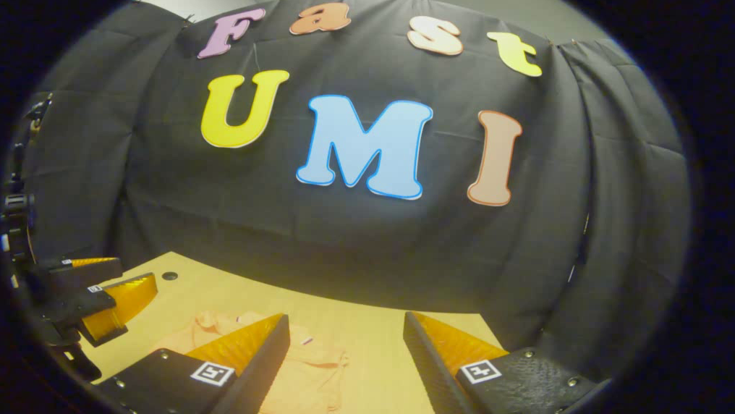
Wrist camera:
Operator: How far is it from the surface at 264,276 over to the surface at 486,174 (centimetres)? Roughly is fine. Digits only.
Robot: 73
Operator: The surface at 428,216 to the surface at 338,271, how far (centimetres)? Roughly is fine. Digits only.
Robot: 30
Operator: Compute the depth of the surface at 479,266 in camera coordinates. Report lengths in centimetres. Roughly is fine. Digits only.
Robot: 61
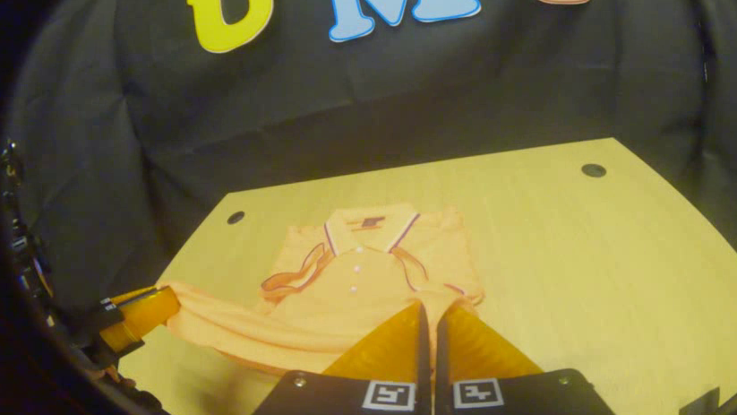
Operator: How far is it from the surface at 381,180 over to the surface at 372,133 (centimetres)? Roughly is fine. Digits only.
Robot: 13
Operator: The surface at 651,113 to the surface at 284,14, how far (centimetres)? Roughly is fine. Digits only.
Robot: 92
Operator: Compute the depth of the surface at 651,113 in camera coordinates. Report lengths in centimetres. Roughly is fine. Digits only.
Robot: 38
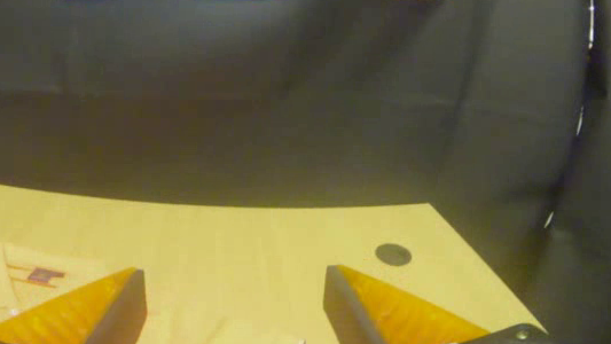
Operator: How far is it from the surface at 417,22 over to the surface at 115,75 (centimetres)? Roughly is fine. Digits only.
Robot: 46
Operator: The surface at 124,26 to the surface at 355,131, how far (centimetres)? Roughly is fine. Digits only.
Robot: 39
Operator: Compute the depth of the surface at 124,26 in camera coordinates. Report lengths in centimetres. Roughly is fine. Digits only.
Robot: 43
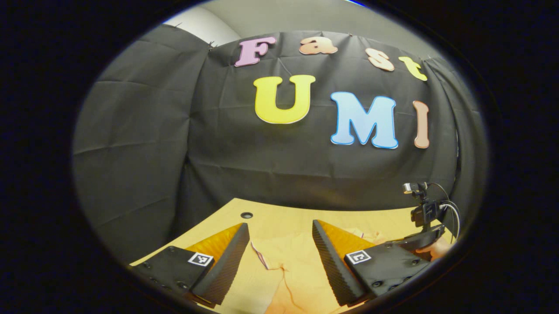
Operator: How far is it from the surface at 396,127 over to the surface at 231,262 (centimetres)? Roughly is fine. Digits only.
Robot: 89
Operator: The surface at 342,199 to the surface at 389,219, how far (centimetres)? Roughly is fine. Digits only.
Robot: 30
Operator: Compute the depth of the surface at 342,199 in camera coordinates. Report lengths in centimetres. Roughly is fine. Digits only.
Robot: 67
